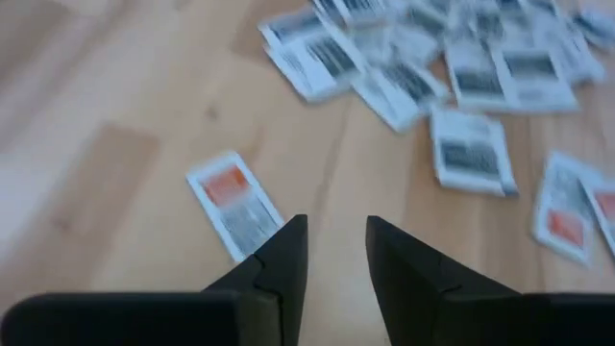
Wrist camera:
To avoid the white packet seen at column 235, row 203, the gripper should sidestep right.
Decreasing the gripper's distance from the orange-red label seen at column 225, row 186 requires a lateral move to the left.
